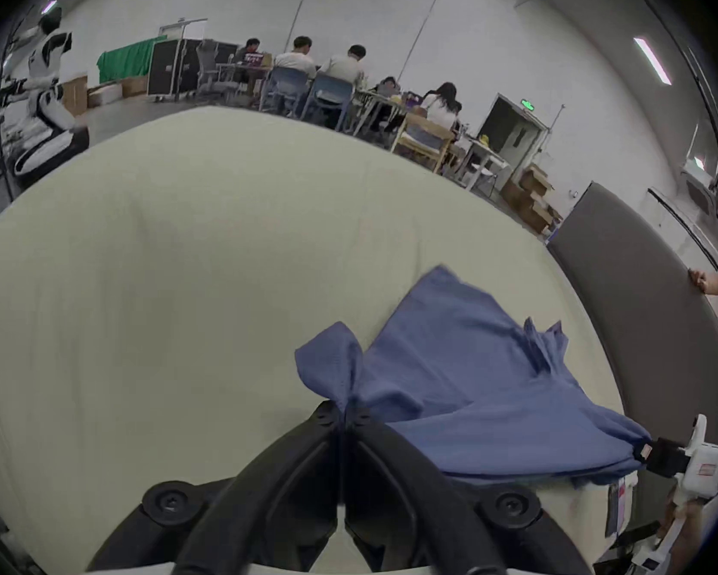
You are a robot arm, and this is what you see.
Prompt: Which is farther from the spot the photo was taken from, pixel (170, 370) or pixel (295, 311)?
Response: pixel (295, 311)

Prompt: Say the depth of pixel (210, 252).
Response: about 28.9 cm

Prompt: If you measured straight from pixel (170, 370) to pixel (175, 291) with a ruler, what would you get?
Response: about 10.0 cm

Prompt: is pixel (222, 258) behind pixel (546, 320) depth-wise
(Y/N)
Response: N

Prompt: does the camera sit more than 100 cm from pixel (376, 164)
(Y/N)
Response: N

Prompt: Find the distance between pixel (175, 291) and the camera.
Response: about 23.3 cm

